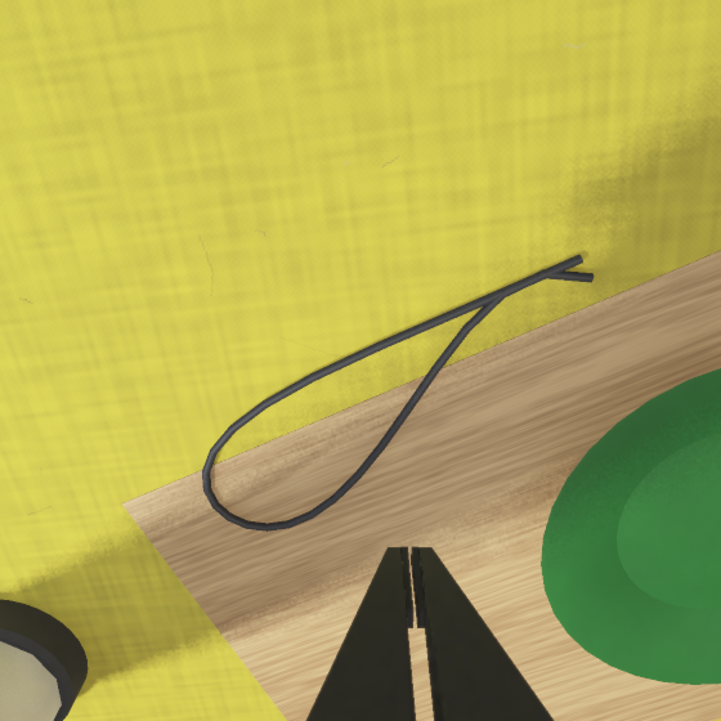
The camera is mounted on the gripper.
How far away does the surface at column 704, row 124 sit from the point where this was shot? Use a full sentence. The distance from the camera to the surface at column 704, row 124 comes out to 22.2 centimeters.
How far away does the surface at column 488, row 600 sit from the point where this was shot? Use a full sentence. The distance from the camera to the surface at column 488, row 600 comes out to 31.4 centimeters.
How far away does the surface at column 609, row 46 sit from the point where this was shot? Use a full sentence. The distance from the camera to the surface at column 609, row 46 comes out to 21.2 centimeters.
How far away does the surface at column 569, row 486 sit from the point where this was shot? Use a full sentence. The distance from the camera to the surface at column 569, row 486 comes out to 26.5 centimeters.
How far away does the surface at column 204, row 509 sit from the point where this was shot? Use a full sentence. The distance from the camera to the surface at column 204, row 509 comes out to 29.2 centimeters.
